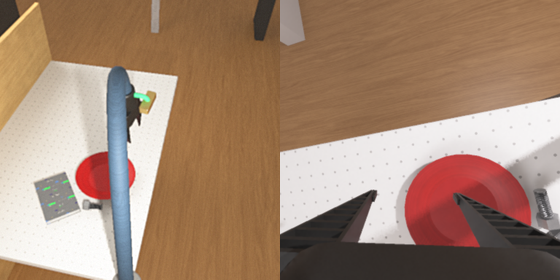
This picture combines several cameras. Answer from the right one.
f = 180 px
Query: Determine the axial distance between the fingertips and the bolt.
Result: 14.5 centimetres
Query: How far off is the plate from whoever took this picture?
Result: 35.9 centimetres
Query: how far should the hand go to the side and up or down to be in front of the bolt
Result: Right 23.2 centimetres, then down 8.7 centimetres
